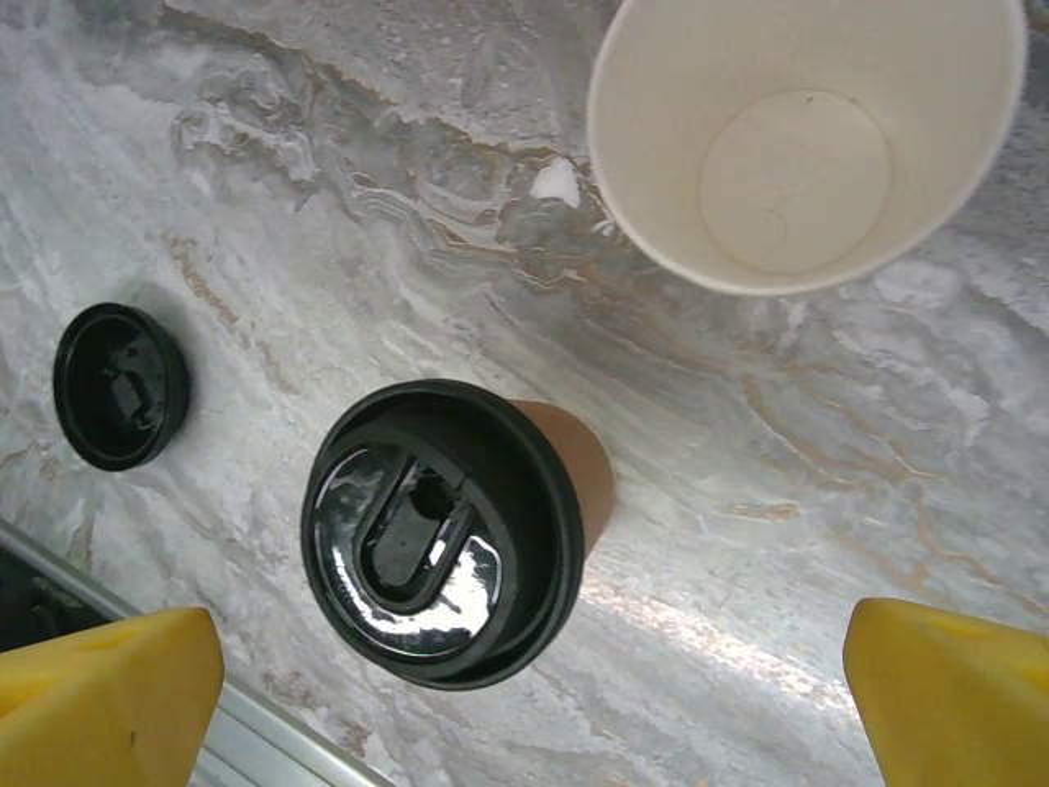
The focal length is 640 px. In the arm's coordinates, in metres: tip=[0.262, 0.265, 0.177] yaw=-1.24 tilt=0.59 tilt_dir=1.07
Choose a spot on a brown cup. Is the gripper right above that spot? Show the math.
Brown cup: at (584, 458)
Where the gripper would land: (708, 478)
Offset right in the image: about -0.041 m
Offset up in the image: about 0.009 m
Image right, in the arm's axes = (cos(yaw), sin(yaw)) = (cos(-1.24), sin(-1.24)) = (0.325, -0.946)
Image up, in the arm's axes = (-sin(yaw), cos(yaw)) = (0.946, 0.325)
Move = offset right * image right + offset up * image up = -0.041 * (0.325, -0.946) + 0.009 * (0.946, 0.325) = (-0.005, 0.042) m
New position = tip + move = (0.262, 0.265) + (-0.005, 0.042) = (0.257, 0.307) m
Length of the move = sqrt((-0.005)^2 + 0.042^2) = 0.042 m
Lined up (within 0.02 m)? 0.042 >= 0.02, so no
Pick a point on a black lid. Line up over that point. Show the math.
Black lid: at (122, 377)
Where the gripper would land: (708, 478)
Offset right in the image: about -0.315 m
Offset up in the image: about 0.046 m
Image right, in the arm's axes = (cos(yaw), sin(yaw)) = (cos(-1.24), sin(-1.24)) = (0.325, -0.946)
Image up, in the arm's axes = (-sin(yaw), cos(yaw)) = (0.946, 0.325)
Move = offset right * image right + offset up * image up = -0.315 * (0.325, -0.946) + 0.046 * (0.946, 0.325) = (-0.059, 0.313) m
New position = tip + move = (0.262, 0.265) + (-0.059, 0.313) = (0.203, 0.578) m
Length of the move = sqrt((-0.059)^2 + 0.313^2) = 0.319 m
Lined up already (within 0.02 m)? 0.319 >= 0.02, so no
